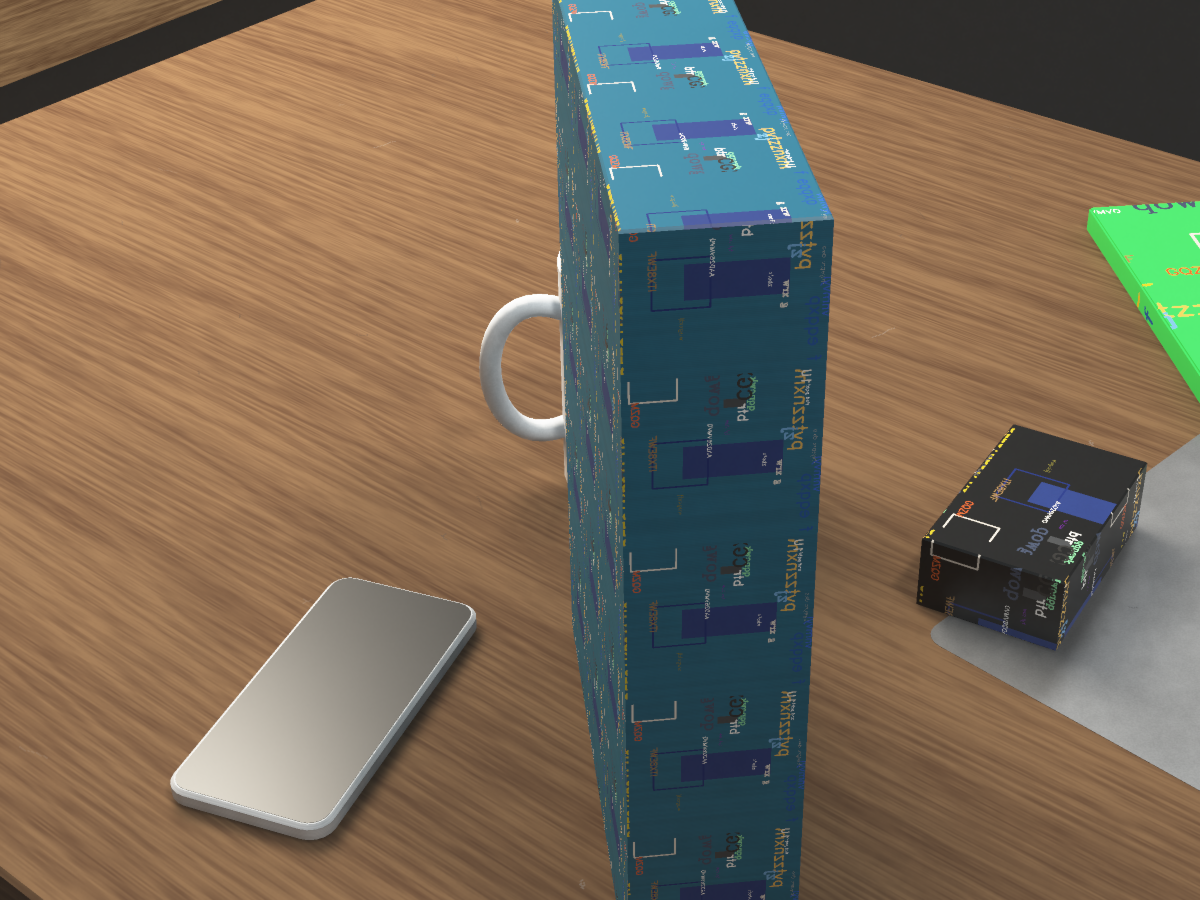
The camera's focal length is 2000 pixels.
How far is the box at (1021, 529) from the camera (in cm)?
88.5
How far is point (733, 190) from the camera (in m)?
0.54
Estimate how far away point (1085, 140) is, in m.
1.22
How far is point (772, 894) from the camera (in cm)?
65.9
